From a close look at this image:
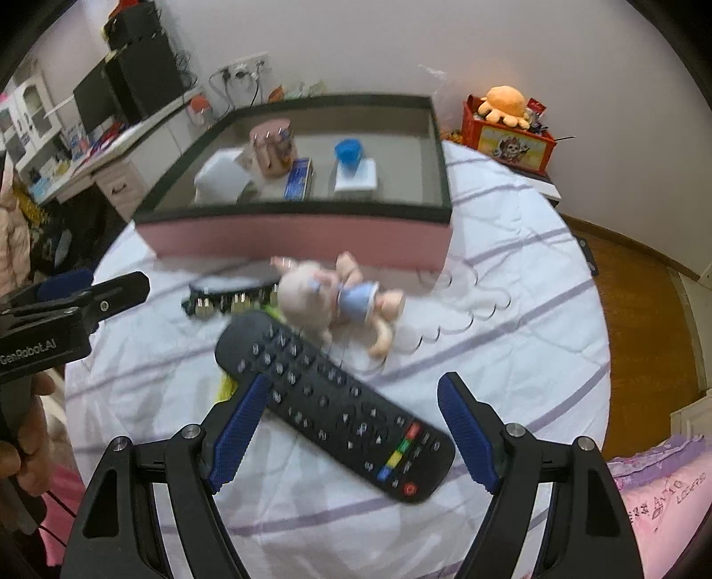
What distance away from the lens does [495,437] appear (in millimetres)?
70

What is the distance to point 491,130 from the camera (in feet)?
2.25

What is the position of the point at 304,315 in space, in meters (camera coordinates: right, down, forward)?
(-0.026, 0.005, 0.153)

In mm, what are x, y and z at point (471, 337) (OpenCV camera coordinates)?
(78, 21, 165)

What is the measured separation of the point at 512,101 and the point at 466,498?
40.44 inches

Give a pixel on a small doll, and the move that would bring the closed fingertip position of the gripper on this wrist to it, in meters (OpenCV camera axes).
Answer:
(332, 303), offset (-0.012, -0.038, 0.024)

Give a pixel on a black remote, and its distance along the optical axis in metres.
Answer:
(334, 401), 0.138 metres

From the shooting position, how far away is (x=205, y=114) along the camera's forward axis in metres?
0.82

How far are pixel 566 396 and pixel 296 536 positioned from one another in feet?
0.62

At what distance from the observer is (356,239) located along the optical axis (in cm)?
18.1

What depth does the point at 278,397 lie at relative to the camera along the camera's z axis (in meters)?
0.14

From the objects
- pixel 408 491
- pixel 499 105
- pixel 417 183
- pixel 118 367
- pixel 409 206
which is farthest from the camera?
pixel 499 105

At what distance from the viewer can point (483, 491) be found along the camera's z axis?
0.12 m

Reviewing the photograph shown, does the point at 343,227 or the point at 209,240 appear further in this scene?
the point at 209,240

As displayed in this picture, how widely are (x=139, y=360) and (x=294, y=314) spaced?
0.15 m

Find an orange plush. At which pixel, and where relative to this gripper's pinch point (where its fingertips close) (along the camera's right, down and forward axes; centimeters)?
(507,120), offset (51.1, -63.8, 50.6)

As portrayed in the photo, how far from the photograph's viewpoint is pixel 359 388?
140mm

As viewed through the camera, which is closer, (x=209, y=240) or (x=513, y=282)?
(x=513, y=282)

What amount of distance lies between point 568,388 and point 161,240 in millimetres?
358

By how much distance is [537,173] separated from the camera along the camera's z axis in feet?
2.48
